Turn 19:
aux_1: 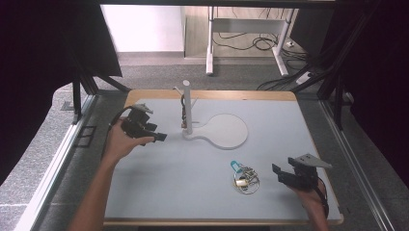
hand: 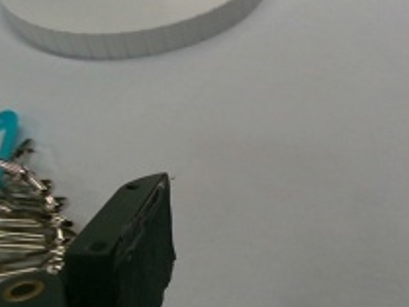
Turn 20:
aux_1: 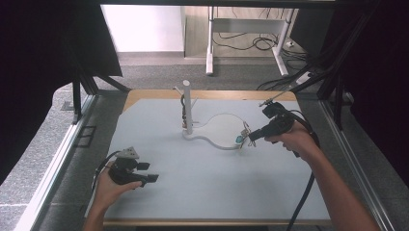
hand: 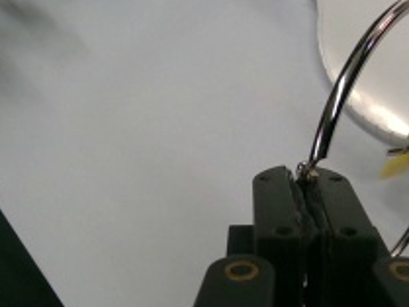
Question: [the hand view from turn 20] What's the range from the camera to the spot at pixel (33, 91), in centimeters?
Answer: 39.1 cm

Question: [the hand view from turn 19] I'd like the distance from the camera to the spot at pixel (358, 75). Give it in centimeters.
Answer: 20.9 cm

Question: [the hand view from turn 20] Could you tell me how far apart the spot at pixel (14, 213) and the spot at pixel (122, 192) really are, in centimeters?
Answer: 10.3 cm

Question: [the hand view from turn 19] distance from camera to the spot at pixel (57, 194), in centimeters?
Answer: 18.5 cm

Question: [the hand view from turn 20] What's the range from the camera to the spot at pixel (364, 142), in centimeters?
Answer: 25.8 cm

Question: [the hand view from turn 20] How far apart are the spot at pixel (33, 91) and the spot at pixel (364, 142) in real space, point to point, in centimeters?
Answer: 28.3 cm

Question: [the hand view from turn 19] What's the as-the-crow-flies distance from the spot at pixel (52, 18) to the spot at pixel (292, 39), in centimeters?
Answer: 13.3 cm

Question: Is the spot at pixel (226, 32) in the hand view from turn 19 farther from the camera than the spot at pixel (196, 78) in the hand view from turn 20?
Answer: no

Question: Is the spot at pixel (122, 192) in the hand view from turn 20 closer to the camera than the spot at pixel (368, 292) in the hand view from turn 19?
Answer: no

